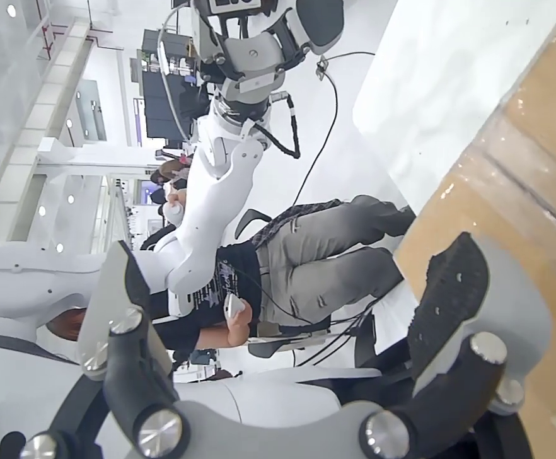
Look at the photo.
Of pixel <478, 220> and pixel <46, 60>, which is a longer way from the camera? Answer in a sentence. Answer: That's pixel <46, 60>.
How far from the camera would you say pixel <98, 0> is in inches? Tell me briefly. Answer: 198.9 in.
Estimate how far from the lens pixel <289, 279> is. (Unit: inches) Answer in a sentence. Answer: It's roughly 39.6 in from the lens.
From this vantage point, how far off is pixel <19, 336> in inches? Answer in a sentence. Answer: That's 15.2 in.
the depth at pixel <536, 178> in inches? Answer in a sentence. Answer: It's 5.7 in away.
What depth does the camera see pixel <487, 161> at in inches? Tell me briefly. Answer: Around 6.6 in.
